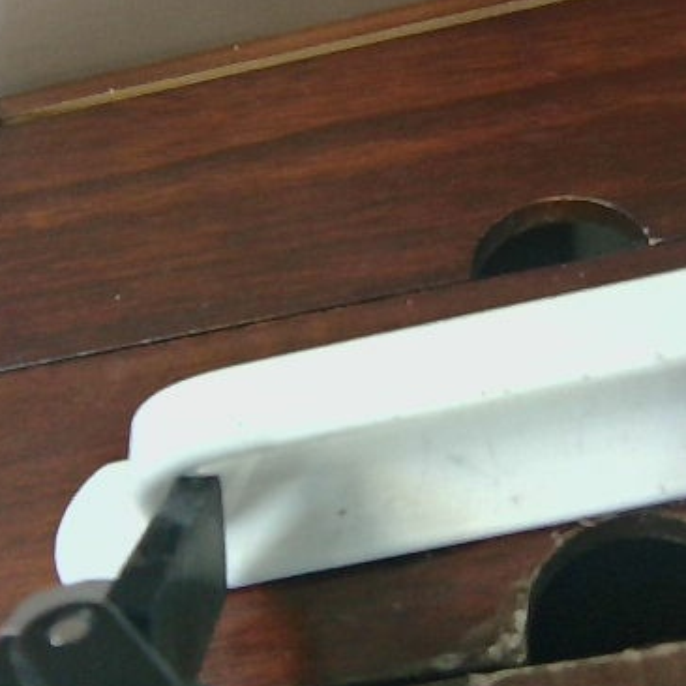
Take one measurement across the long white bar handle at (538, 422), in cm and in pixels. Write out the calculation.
Physical size ≈ 3.8 cm
Endpoints: (514, 305), (560, 522)
Apparent size = sqrt((560 - 514)^2 + (522 - 305)^2) = 222 px
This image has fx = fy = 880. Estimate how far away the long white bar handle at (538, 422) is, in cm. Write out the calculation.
Depth = focal length * physical size / apparent size = 880 * 3.8 / 222 = 15.1 cm
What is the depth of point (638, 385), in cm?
14.1
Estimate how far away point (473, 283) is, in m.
0.189
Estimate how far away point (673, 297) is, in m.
0.155
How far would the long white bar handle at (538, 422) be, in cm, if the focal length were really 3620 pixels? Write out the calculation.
Depth = focal length * physical size / apparent size = 3620 * 3.8 / 222 = 62.0 cm
